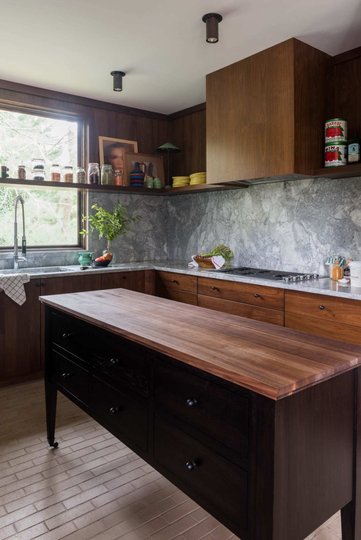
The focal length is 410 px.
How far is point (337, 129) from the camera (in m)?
2.98
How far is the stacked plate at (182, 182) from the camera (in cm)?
448.8
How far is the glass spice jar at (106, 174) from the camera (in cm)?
429.7
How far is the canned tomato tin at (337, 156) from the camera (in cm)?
297.7
